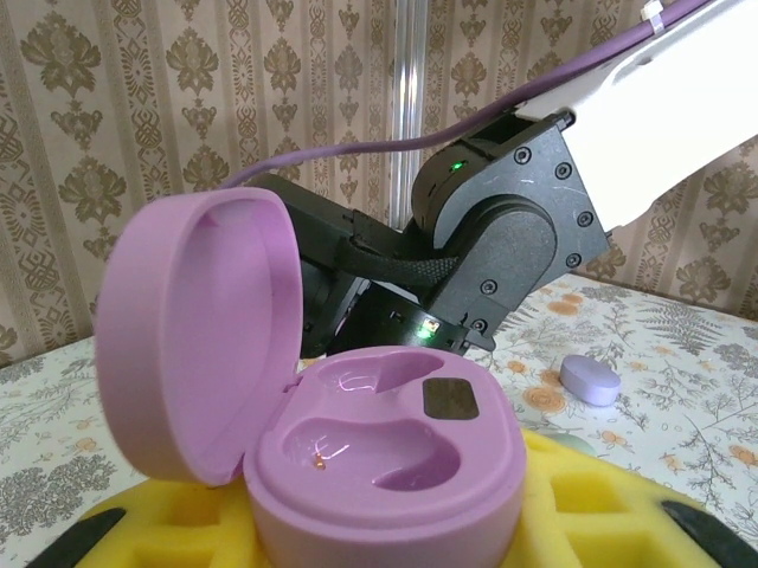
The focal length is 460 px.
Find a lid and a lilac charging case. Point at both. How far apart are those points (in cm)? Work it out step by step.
Lid: at (198, 328), depth ≈ 7.2 cm
Lilac charging case: at (380, 456), depth ≈ 6.9 cm
Difference in the image plane ≈ 3.4 cm
Depth difference = 7.2 − 6.9 = 0.3 cm
Distance = √(difference in the image plane² + depth difference²) = √(3.4² + 0.3²) = 3.4 cm
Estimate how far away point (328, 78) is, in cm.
73.4
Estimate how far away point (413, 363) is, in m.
0.10
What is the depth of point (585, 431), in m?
0.41
